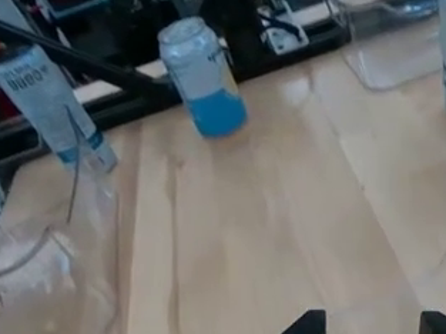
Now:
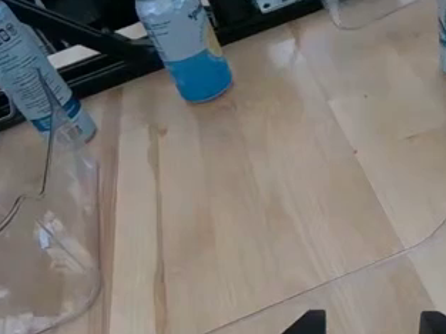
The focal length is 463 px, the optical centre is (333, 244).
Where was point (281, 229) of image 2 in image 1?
[291, 259]
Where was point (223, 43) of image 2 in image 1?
[238, 81]
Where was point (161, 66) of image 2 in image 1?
[179, 102]
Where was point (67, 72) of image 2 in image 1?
[91, 106]
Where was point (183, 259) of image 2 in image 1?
[196, 286]
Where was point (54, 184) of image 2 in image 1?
[78, 214]
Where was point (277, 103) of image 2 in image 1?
[288, 139]
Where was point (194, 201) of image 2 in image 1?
[208, 232]
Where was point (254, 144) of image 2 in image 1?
[266, 178]
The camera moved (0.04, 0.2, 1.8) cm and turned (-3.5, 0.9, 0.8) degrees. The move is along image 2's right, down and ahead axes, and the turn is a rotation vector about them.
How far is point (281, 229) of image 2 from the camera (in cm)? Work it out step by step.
Same point in image 1: (291, 259)
Lens distortion: small
Without the rotation = (291, 259) rotated by (3.5, -0.9, -0.8) degrees = (284, 231)
Parallax in x = 284 - 281 = 3 px, too small to triangulate
Depth ~ 38.3 cm
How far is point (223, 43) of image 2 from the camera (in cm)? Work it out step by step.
Same point in image 1: (238, 81)
Lens distortion: small
Without the rotation = (238, 81) rotated by (3.5, -0.9, -0.8) degrees = (225, 49)
Parallax in y = 49 - 43 = 6 px, too small to triangulate
Depth ~ 61.3 cm
